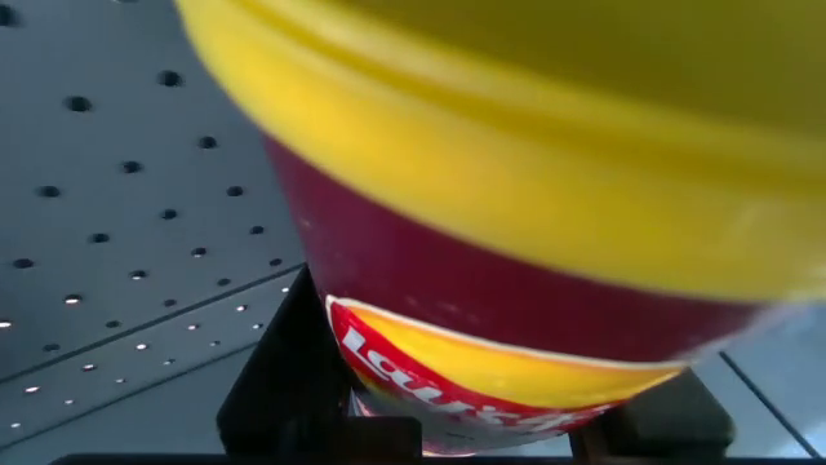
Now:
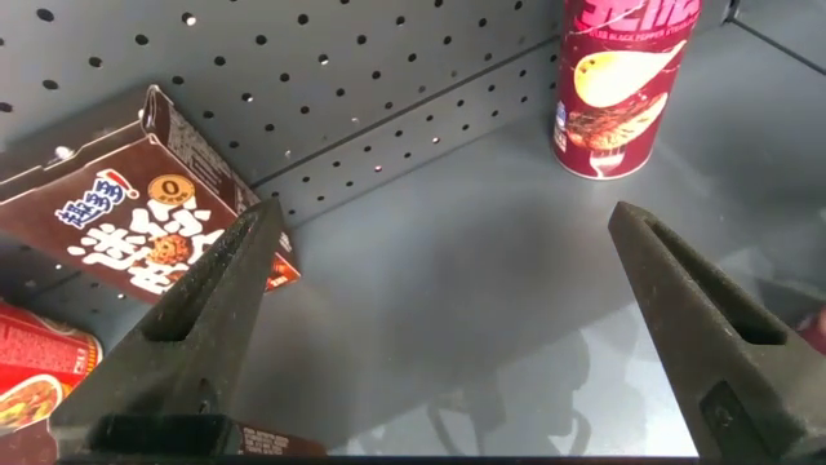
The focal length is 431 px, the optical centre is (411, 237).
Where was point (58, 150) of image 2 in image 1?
out of view
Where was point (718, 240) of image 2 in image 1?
out of view
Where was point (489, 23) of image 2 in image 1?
[268, 232]
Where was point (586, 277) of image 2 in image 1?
out of view
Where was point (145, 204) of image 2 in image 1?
out of view
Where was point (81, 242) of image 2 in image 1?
out of view
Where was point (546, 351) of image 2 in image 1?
out of view
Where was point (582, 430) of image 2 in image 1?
out of view
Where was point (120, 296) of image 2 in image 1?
out of view
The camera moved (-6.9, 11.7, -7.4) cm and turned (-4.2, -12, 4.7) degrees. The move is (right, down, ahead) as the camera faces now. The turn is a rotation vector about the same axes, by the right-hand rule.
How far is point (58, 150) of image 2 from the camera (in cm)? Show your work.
Match in image 1: out of view, so can't triangulate
Depth ≈ 20.1 cm
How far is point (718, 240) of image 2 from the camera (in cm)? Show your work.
Match in image 1: out of view, so can't triangulate
Depth ≈ 25.0 cm
